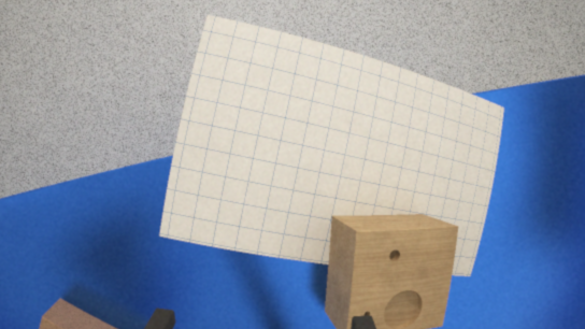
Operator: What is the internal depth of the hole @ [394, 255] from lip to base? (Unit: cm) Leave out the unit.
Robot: 0.7
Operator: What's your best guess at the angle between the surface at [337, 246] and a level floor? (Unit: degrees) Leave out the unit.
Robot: 90
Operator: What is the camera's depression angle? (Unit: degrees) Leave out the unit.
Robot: 78
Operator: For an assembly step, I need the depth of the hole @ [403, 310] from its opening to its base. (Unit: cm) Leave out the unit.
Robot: 0.7
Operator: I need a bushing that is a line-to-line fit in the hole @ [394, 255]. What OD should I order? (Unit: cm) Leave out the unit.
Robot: 1.0
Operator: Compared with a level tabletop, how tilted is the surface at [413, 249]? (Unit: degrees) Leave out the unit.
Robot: 0
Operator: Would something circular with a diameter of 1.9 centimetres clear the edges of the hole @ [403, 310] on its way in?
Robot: yes
